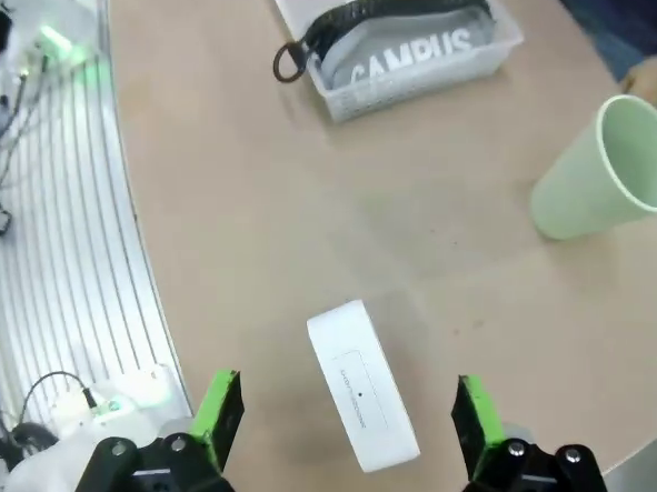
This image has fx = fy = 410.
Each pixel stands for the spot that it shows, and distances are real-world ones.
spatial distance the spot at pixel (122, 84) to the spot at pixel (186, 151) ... 0.133 m
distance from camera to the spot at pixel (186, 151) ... 0.383 m
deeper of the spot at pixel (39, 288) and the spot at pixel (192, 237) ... the spot at pixel (39, 288)
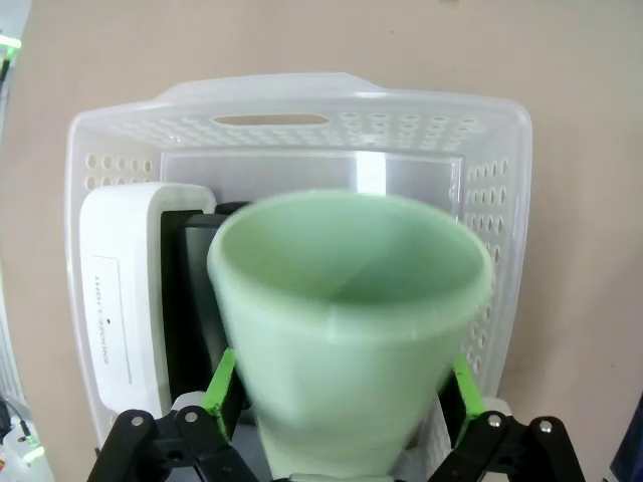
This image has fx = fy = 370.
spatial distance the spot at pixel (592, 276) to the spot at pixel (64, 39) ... 0.482 m
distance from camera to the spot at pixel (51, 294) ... 0.305 m
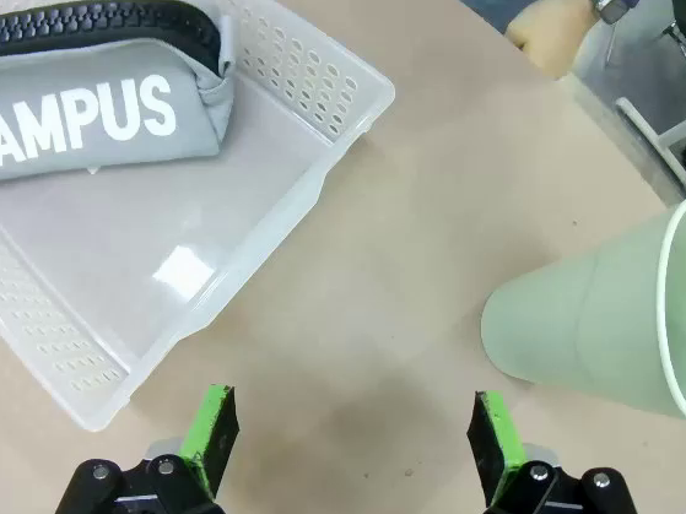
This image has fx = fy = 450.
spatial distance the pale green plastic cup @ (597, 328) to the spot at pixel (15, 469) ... 0.345 m
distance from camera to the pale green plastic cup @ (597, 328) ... 0.142 m
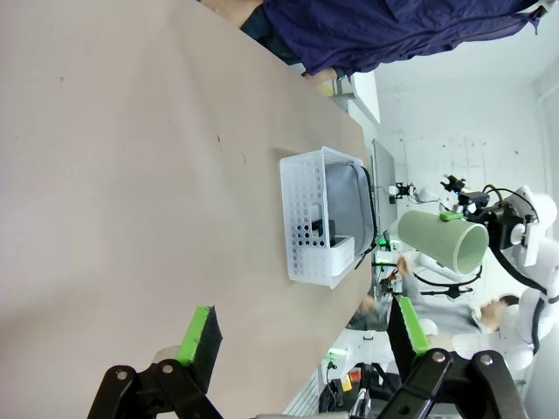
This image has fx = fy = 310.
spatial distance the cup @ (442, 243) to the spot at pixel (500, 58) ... 3.166 m
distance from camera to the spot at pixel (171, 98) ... 0.280 m
